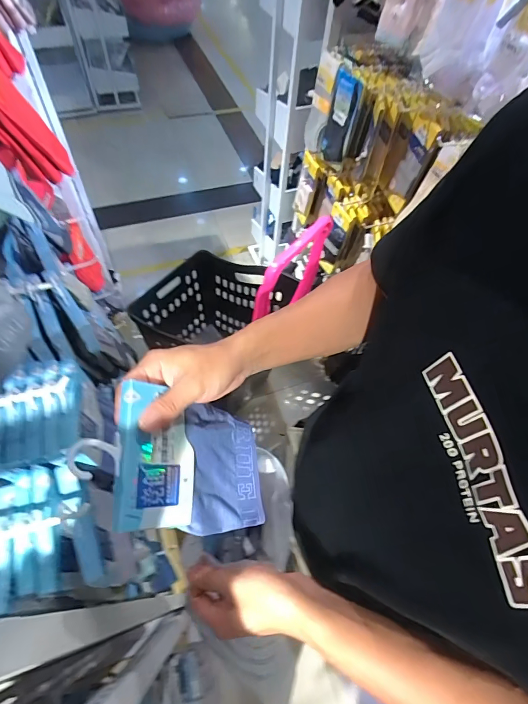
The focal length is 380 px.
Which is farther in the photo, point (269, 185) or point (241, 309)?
point (269, 185)

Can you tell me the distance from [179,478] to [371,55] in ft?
4.216

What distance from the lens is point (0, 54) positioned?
0.619 meters

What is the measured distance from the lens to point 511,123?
0.843 feet

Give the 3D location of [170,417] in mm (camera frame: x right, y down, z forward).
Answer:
(-82, 57, 331)

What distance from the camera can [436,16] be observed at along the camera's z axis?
0.723 meters

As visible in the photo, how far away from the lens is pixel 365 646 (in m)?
0.322

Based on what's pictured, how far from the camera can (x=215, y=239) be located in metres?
2.453

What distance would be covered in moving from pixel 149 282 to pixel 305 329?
199.4cm

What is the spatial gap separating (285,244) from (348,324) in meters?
1.519

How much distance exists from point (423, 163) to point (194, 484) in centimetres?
98.8

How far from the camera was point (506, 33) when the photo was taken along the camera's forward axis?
2.062 ft

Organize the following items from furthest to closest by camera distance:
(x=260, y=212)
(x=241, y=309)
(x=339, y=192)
(x=260, y=212)
(x=241, y=309)
(x=339, y=192)

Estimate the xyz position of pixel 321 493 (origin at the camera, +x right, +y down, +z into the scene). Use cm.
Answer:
(6.8, 16.9, 44.6)

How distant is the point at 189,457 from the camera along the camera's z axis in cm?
34.9

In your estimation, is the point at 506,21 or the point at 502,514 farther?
the point at 506,21

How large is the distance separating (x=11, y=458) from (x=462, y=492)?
43.2 cm

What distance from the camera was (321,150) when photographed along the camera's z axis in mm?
1237

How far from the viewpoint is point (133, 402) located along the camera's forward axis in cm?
32.3

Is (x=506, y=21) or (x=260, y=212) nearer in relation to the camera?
(x=506, y=21)

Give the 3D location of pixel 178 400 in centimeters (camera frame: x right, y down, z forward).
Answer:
(-7.6, 4.3, 33.4)

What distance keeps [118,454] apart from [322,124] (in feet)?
4.299

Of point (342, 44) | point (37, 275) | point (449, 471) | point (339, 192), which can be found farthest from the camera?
point (339, 192)
